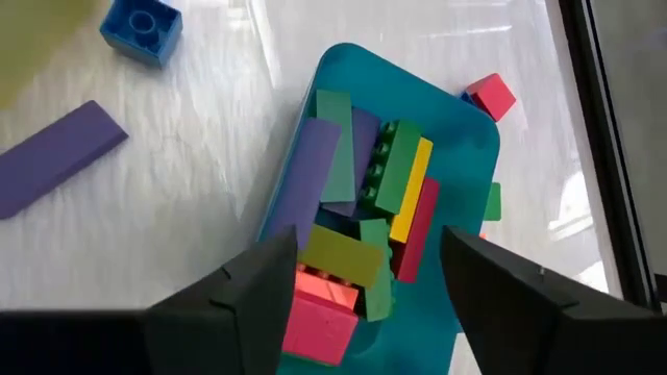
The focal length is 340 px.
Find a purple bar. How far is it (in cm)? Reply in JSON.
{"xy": [57, 156], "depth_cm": 17.9}
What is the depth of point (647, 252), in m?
0.34
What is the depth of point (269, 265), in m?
0.08
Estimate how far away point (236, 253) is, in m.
0.22
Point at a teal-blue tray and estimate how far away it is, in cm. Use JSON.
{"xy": [474, 166], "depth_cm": 22.5}
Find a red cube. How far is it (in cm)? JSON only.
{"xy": [488, 96], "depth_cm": 26.2}
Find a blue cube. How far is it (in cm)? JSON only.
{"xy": [141, 25], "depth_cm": 19.3}
